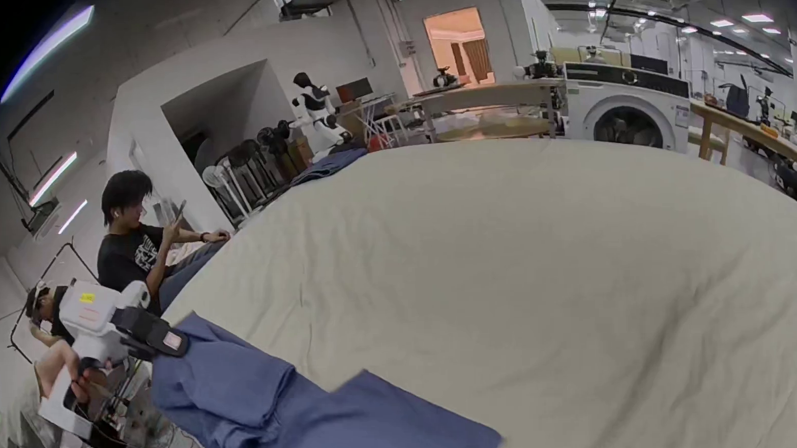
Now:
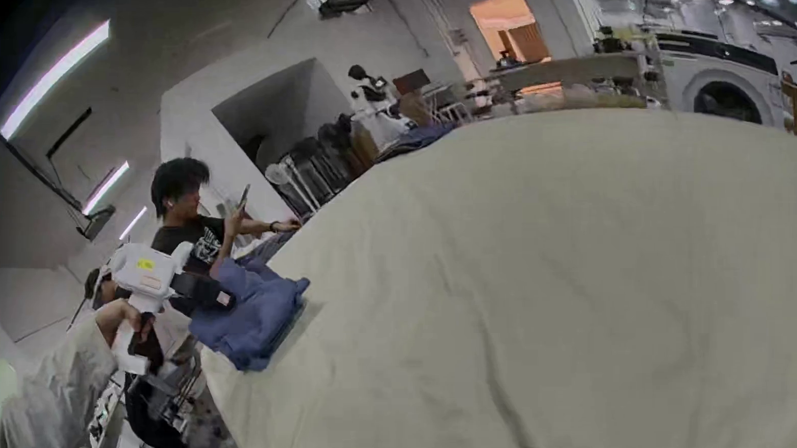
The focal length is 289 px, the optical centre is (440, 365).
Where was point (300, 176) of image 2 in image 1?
[236, 179]
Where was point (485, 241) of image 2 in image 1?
[332, 268]
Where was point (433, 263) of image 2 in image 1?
[299, 283]
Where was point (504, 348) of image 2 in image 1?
[318, 335]
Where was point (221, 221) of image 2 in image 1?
[160, 230]
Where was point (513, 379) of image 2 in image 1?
[318, 352]
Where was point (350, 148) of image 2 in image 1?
[286, 154]
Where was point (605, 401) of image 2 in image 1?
[358, 361]
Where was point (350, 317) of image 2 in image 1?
[247, 320]
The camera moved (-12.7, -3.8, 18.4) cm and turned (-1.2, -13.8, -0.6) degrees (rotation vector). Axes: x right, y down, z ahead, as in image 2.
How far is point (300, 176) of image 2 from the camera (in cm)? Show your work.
Same point in image 1: (236, 179)
Lens distortion: too large to triangulate
Estimated depth: about 340.5 cm
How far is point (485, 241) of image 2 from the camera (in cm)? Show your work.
Same point in image 1: (332, 268)
Lens distortion: too large to triangulate
Estimated depth: about 32.2 cm
